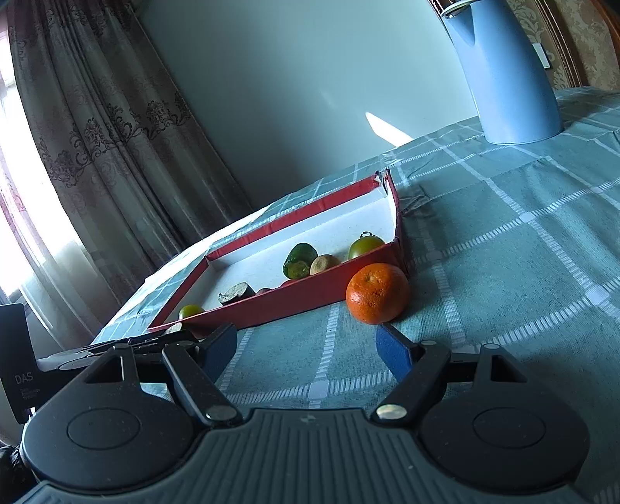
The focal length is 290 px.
Has the spot at pixel x=163, y=69 got more than 52 centimetres of space between it and the camera? Answer: Yep
Depth reading at the spot at pixel x=449, y=315 in centimeters? Answer: 15.9
How distant is the spot at pixel x=449, y=315 from the spot at pixel x=288, y=181 in centimeters? Answer: 122.3
how far away is the spot at pixel x=278, y=27 from the spot at pixel x=285, y=22
Report lengths in centimeters. Answer: 3.9
Camera distance of the spot at pixel x=278, y=27 in centimeters? Answer: 88.9
